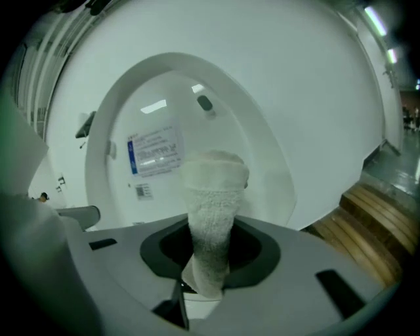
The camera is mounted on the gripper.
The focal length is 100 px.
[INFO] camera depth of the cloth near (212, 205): 7.0 cm.
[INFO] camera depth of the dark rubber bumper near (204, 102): 16.1 cm.
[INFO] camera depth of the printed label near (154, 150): 19.2 cm.
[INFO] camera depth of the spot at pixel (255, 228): 6.7 cm.
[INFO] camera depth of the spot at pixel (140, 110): 18.8 cm.
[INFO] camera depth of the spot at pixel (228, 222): 7.1 cm.
